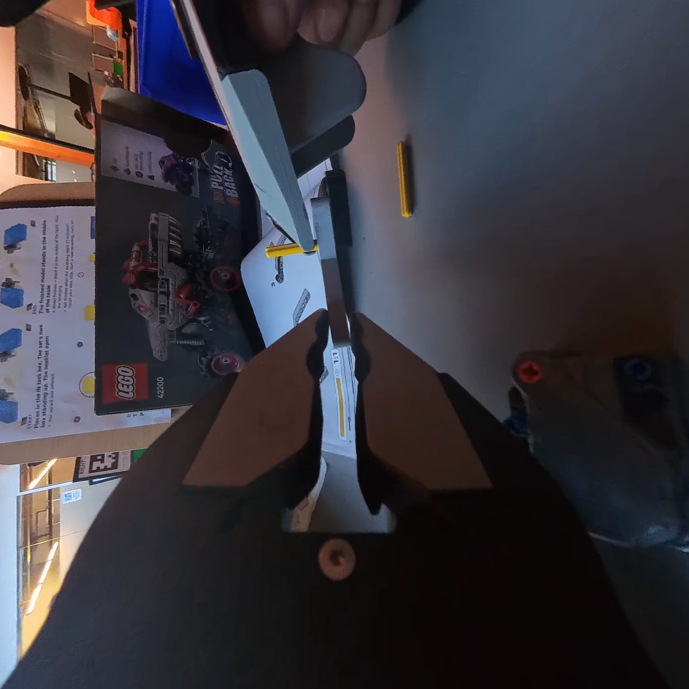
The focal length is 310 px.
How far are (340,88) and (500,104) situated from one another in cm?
6.4

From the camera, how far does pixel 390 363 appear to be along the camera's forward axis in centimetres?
9.9

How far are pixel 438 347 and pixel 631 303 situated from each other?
0.234 feet

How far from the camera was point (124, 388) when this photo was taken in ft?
0.796

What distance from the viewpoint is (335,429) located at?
221 millimetres

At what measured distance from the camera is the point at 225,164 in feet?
1.064

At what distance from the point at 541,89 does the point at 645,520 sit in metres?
0.139

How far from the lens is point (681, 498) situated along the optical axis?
0.072 metres

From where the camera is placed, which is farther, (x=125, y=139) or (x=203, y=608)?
(x=125, y=139)

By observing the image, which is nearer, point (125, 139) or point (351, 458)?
point (351, 458)

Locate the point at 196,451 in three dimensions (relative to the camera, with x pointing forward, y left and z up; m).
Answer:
(0.071, 0.034, -0.025)

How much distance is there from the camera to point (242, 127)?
0.115 meters

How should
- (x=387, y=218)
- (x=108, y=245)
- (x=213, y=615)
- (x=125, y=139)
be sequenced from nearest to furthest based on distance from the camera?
(x=213, y=615), (x=387, y=218), (x=108, y=245), (x=125, y=139)

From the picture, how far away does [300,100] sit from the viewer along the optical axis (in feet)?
0.407

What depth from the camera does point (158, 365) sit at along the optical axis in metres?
0.259

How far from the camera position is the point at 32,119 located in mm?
4301

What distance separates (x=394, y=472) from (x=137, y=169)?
34.5 centimetres

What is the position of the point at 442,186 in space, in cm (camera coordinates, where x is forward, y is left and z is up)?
(14.7, -4.6, 7.4)

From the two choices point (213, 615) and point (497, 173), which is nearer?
point (213, 615)

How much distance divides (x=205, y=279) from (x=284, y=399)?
25.3 centimetres

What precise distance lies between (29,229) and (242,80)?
0.447 metres

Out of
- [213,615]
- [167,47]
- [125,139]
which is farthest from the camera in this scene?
[167,47]

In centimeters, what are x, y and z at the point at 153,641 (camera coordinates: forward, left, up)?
(4.2, 2.6, -4.0)
